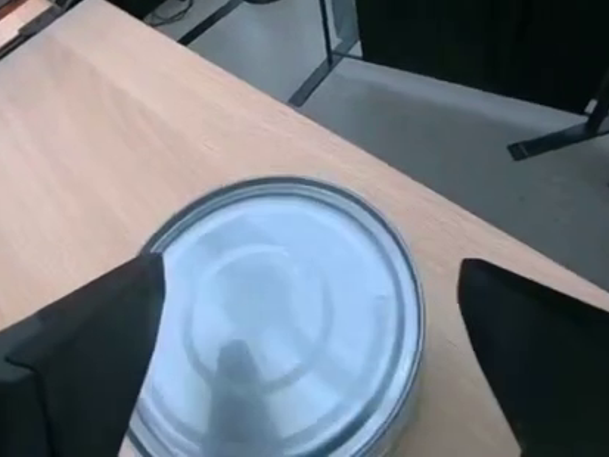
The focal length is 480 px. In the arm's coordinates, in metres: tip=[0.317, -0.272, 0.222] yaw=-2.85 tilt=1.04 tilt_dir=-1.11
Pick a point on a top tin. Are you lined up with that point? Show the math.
Top tin: at (277, 316)
Spot straight below the gripper: (333, 309)
Gap right in the picture ≈ -0.015 m
Gap up in the picture ≈ 0.000 m
Picture right, in the arm's axes = (cos(yaw), sin(yaw)) = (cos(-2.85), sin(-2.85)) = (-0.958, -0.287)
Picture up, in the arm's axes = (-sin(yaw), cos(yaw)) = (0.287, -0.958)
Move = gap right × picture right + gap up × picture up = -0.015 × (-0.958, -0.287) + 0.000 × (0.287, -0.958) = (0.014, 0.004) m
New position = tip + move = (0.317, -0.272) + (0.014, 0.004) = (0.331, -0.268) m
Distance to move = √(0.014² + 0.004²) = 0.015 m
Lined up (within 0.02 m)? 0.015 < 0.02, so yes
